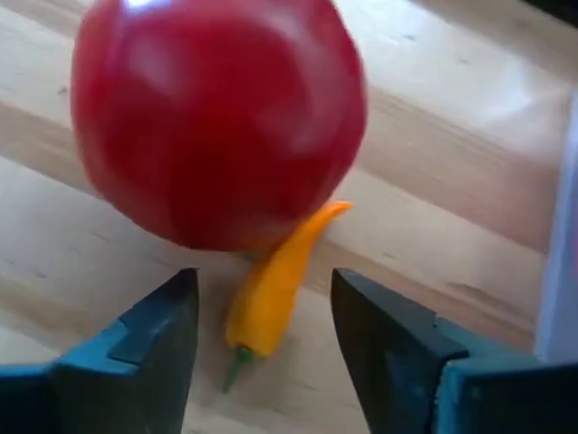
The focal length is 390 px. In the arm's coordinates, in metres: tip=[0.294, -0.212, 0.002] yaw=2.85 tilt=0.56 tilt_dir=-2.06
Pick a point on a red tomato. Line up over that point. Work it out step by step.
Red tomato: pixel (218, 121)
Where the gripper would land: (271, 285)
Error right in the image: about -0.019 m
Error up in the image: about 0.027 m
Image right, in the arm's axes = (cos(yaw), sin(yaw)) = (cos(2.85), sin(2.85)) = (-0.958, 0.287)
Image up, in the arm's axes = (-sin(yaw), cos(yaw)) = (-0.287, -0.958)
Move = error right * image right + error up * image up = -0.019 * (-0.958, 0.287) + 0.027 * (-0.287, -0.958) = (0.010, -0.031) m
Target = tip + move = (0.294, -0.212) + (0.010, -0.031) = (0.304, -0.243) m
Distance to move = sqrt(0.010^2 + (-0.031)^2) = 0.033 m
Already lined up (within 0.02 m)? 0.033 >= 0.02, so no
